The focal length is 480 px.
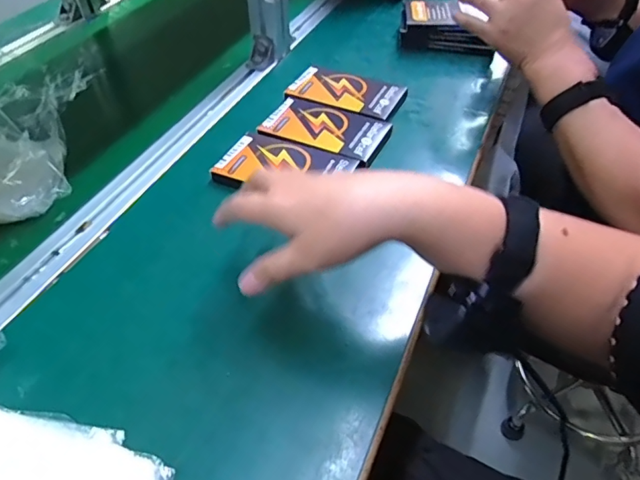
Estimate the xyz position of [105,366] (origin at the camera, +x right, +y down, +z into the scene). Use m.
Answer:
(-0.160, 0.095, 0.361)

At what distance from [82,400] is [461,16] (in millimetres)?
541

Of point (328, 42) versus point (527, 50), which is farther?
point (328, 42)

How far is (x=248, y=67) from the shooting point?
2.163ft

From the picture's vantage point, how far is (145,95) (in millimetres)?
900

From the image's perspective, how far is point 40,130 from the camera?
0.515m

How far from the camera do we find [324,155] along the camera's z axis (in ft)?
1.672

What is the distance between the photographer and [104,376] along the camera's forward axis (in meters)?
0.353

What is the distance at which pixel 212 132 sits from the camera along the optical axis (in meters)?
0.584

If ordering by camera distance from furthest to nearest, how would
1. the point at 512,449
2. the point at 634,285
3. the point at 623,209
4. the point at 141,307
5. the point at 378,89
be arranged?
the point at 512,449
the point at 378,89
the point at 623,209
the point at 141,307
the point at 634,285

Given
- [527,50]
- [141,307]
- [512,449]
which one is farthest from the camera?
[512,449]

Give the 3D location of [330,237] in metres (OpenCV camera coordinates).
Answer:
(0.007, -0.001, 0.296)

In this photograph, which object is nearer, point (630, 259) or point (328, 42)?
point (630, 259)

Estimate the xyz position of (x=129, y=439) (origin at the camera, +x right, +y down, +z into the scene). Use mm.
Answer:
(-124, 131, 315)

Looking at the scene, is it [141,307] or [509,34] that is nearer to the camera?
[141,307]

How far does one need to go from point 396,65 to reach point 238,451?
0.525m

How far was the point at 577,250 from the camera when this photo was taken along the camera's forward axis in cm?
30.1

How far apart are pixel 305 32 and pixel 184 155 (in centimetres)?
31.1

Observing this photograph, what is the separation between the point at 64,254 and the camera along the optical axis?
17.29 inches

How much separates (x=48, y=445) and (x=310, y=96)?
0.445 metres

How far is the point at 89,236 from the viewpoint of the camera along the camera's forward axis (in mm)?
454

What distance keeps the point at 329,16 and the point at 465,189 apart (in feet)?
1.842

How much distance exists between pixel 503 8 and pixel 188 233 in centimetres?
40.6
